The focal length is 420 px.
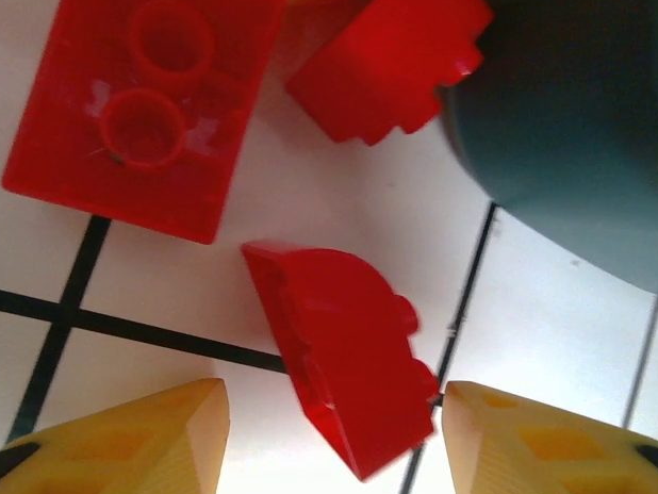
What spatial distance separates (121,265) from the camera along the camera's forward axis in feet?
0.292

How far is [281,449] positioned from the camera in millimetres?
107

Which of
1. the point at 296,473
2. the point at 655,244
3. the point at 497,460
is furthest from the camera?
the point at 296,473

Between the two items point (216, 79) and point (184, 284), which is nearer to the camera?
point (216, 79)

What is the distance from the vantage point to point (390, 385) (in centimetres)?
8.2

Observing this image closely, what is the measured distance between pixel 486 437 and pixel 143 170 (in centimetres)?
7.2

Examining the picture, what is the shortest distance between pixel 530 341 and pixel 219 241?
10.8cm

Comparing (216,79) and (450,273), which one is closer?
(216,79)

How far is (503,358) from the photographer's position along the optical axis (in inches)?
5.37

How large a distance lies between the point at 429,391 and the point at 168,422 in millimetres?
51

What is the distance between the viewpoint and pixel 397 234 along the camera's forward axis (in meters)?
0.117

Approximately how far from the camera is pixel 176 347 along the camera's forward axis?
9.5cm

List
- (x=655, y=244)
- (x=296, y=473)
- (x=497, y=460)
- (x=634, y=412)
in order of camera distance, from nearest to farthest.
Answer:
(x=497, y=460), (x=655, y=244), (x=296, y=473), (x=634, y=412)

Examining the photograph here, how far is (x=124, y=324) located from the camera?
90 millimetres

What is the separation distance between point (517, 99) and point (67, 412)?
0.385ft

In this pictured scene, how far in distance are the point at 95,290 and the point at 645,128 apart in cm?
10.7

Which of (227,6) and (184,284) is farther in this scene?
(184,284)

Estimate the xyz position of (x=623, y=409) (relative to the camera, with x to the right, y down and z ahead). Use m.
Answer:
(0.117, 0.065, 0.165)

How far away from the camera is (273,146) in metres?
0.101

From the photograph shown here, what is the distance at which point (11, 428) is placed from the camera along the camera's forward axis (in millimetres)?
83

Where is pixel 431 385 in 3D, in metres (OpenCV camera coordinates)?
(0.022, 0.030, 0.090)

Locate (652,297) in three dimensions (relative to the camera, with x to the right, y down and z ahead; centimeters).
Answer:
(13.1, 2.0, 16.8)

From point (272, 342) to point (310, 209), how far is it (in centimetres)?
3.4
